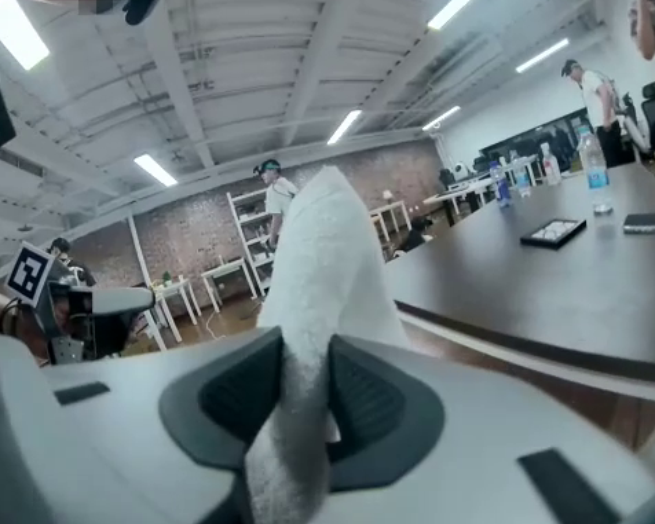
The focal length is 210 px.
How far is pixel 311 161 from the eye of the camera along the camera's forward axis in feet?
13.84

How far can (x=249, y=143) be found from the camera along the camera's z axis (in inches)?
136.42

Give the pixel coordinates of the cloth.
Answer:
(322, 275)

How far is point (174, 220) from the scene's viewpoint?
346.0cm

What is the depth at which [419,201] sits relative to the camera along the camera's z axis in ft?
17.05

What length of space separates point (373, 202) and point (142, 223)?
16.751 feet

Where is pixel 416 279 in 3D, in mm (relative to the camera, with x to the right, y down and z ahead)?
(231, 50, 532)

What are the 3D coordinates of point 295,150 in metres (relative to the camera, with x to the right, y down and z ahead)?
(-0.665, -2.359, 3.955)

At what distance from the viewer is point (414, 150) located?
5.11 meters

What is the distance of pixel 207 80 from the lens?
5.070 ft

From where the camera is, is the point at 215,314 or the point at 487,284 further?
the point at 215,314

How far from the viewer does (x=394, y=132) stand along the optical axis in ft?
14.53

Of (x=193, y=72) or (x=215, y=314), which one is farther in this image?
(x=215, y=314)

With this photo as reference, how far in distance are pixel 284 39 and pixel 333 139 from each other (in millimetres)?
2128

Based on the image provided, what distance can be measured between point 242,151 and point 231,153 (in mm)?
226

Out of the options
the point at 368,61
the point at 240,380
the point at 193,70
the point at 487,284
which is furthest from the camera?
the point at 368,61

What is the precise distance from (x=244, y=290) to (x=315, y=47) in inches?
161.64

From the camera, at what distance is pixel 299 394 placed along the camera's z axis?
0.10m
